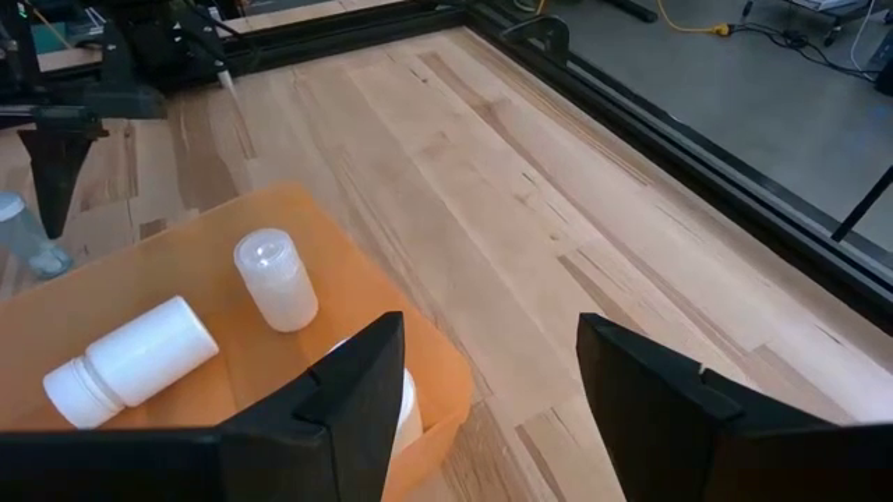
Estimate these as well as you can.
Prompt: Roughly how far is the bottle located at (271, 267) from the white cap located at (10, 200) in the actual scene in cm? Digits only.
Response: 19.5

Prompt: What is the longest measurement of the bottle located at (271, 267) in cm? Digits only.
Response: 6.2

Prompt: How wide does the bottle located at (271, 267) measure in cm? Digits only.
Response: 3.1

